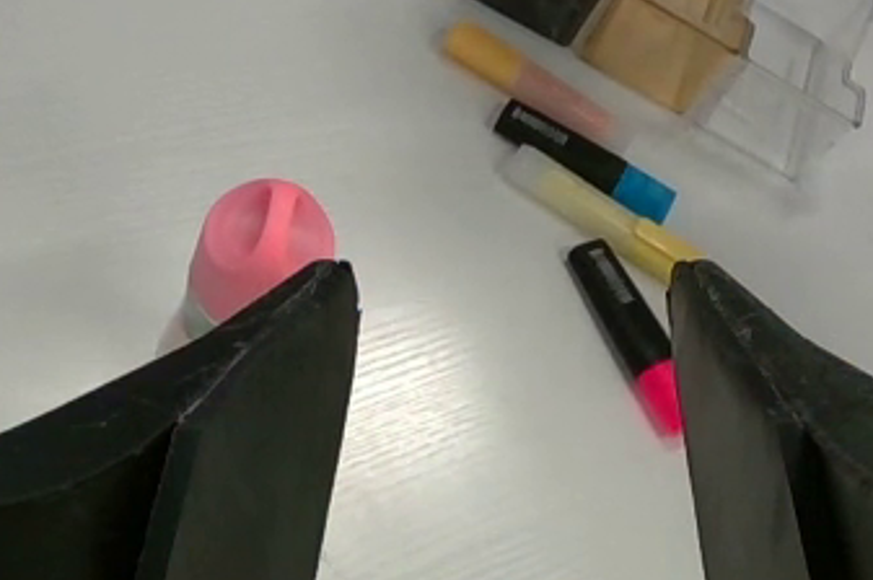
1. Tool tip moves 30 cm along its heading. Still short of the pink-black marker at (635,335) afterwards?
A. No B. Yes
A.
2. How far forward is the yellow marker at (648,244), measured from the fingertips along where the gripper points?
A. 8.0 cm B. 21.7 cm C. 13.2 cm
B.
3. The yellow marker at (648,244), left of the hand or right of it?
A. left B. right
B.
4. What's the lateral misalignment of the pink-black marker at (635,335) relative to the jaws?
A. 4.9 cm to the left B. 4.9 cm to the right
B.
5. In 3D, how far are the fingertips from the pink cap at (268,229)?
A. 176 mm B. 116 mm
A.
